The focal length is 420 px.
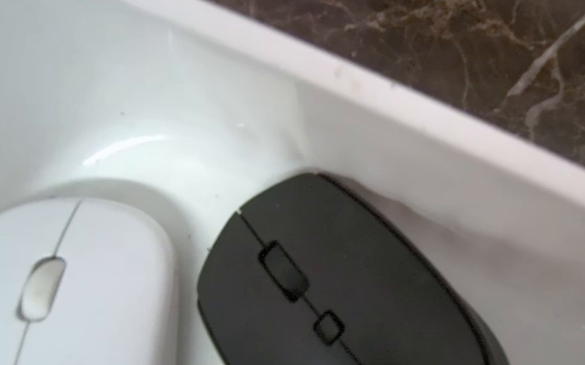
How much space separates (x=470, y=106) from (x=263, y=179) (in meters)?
0.073

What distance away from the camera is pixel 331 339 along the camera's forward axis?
10.2cm

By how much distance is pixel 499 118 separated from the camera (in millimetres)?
132

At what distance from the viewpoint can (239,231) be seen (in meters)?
0.119

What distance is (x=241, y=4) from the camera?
0.518ft

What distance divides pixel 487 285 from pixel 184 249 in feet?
0.316

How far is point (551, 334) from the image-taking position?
11.6 centimetres

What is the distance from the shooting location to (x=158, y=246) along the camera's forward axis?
0.419ft

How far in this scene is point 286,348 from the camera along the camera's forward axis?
105 millimetres

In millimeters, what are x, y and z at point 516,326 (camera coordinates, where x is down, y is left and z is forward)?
(44, -72, 119)

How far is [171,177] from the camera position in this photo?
145mm

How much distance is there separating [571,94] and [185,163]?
0.130m

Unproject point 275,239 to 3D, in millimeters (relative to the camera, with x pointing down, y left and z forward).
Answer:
(15, 3, 114)

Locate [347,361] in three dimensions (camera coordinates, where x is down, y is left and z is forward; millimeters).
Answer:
(41, -14, 99)

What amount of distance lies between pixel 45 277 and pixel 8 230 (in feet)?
0.046

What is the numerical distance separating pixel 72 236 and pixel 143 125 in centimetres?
4.1

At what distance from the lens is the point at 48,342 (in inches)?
4.64

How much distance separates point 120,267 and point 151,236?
10 millimetres
